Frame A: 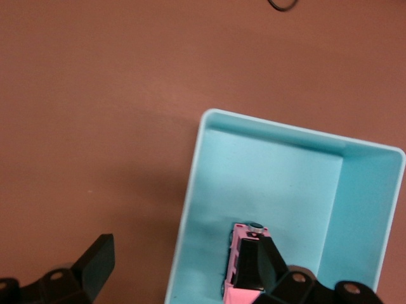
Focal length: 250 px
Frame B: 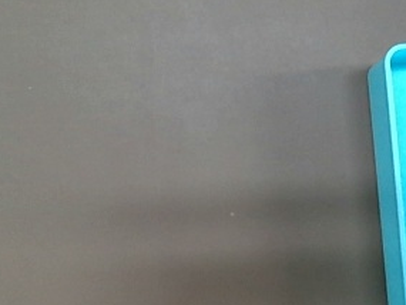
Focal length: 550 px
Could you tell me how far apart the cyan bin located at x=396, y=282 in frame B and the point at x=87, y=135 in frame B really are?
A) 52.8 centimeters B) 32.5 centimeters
B) 32.5 centimeters

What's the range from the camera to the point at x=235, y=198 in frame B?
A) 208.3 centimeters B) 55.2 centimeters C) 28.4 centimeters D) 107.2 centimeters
B) 55.2 centimeters

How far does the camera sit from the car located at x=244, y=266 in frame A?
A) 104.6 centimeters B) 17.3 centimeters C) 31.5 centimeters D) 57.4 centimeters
C) 31.5 centimeters

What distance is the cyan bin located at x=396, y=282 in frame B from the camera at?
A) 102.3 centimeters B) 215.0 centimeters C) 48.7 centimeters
C) 48.7 centimeters

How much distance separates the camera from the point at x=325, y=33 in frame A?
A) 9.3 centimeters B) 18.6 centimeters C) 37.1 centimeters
C) 37.1 centimeters

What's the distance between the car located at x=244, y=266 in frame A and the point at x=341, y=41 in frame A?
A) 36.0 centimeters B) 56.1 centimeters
A) 36.0 centimeters

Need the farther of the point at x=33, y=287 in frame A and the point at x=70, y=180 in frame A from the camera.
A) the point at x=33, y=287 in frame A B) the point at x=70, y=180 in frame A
B) the point at x=70, y=180 in frame A

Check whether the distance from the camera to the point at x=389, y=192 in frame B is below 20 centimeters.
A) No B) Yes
A) No

